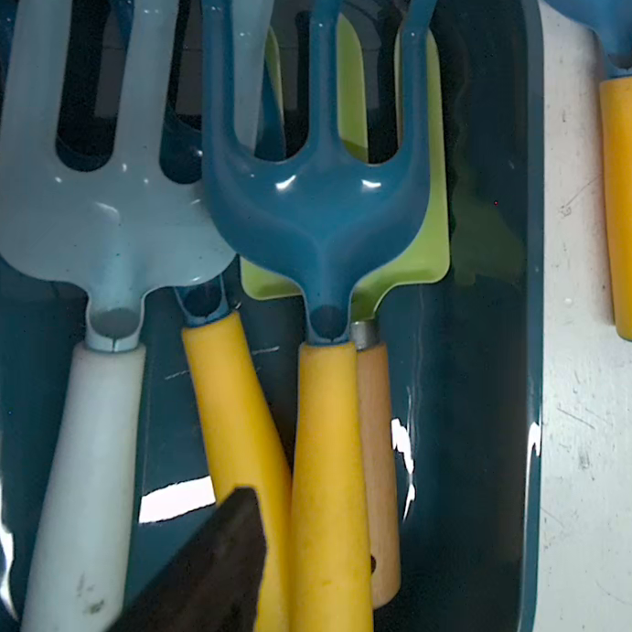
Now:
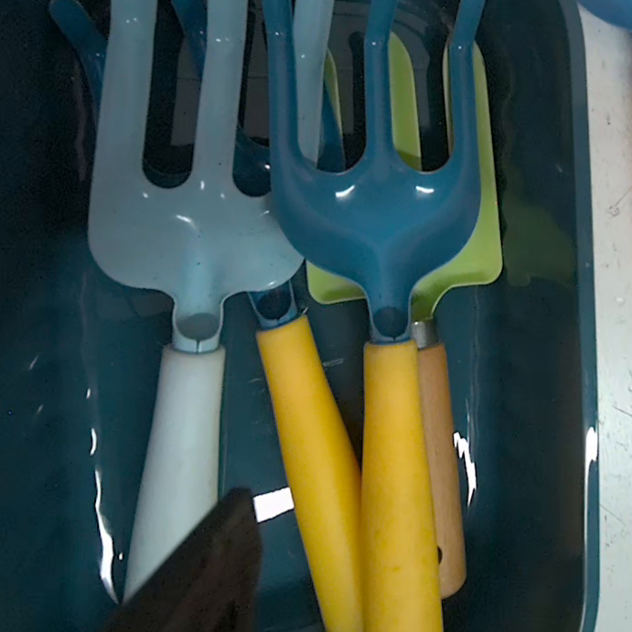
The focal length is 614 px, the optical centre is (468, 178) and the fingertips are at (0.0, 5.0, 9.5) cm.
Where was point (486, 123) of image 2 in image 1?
[437, 115]
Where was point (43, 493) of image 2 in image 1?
out of view
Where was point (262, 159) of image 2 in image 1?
[194, 144]
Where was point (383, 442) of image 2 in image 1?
[317, 449]
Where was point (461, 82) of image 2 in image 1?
[413, 71]
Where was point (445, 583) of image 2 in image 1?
[378, 594]
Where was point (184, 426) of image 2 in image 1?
[96, 431]
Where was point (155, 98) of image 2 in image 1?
[73, 72]
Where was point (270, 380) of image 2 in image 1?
[196, 382]
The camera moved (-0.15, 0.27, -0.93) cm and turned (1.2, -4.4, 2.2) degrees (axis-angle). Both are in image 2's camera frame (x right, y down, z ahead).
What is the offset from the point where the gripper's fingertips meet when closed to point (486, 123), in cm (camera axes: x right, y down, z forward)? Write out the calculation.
Same point in image 1: (437, 115)
Lens distortion: small
Without the rotation = (437, 115) rotated by (-1.2, 4.4, -2.2) degrees = (482, 128)
Parallax in y = 128 − 123 = 5 px, too small to triangulate
Depth ≈ 22.6 cm
Right of the camera = (x − centre x) × depth ÷ focal length = (486 − 468) × 22.6 ÷ 614 = 0.7 cm
Down from the camera = (y − centre y) × depth ÷ focal length = (123 − 178) × 22.6 ÷ 614 = -2.0 cm
From the fingertips = (right, down, depth) − fingertips = (0.7, -2.0, 22.6) − (0.0, 5.0, 9.5) = (0.7, -7.0, 13.1) cm
Between the fingers? no
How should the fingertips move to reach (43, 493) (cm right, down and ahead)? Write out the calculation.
Same point in image 1: out of view, so can't triangulate
Depth ≈ 18.5 cm
Right of the camera ≈ -12.9 cm
Down from the camera ≈ 8.9 cm
From the fingertips = (right, down, depth) − fingertips = (-12.9, 8.9, 18.5) − (0.0, 5.0, 9.5) = (-12.9, 3.9, 9.0) cm
Between the fingers? no
